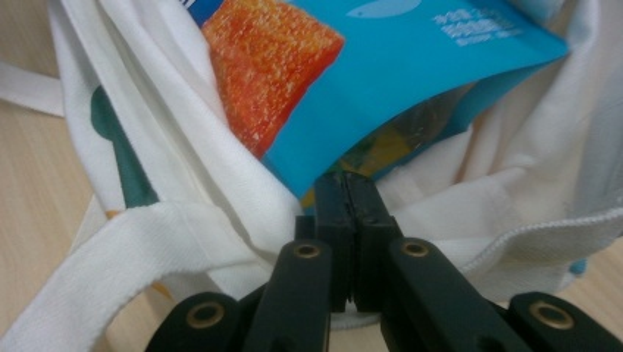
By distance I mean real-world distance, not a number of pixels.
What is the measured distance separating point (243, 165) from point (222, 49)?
2.46 inches

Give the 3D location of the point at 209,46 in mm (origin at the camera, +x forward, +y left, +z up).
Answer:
(126, 40, 52)

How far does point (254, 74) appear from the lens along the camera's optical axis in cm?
12.1

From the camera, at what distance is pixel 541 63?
0.415 ft

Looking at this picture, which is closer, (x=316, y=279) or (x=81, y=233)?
(x=316, y=279)

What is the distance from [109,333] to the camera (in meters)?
0.155

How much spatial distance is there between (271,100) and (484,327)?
9.2cm

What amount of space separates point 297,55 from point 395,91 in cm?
3.9

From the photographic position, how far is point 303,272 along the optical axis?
6.3 cm

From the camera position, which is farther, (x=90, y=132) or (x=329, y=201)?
(x=90, y=132)

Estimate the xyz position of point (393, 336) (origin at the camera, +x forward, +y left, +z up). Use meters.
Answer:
(0.071, -0.019, -0.036)

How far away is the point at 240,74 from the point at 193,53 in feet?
0.062

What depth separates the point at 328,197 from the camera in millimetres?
88

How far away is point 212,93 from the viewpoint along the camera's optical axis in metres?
0.107

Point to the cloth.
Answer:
(182, 220)

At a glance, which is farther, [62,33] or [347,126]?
[62,33]

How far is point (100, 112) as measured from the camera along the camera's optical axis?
0.146 metres

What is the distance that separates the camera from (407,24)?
0.408 feet
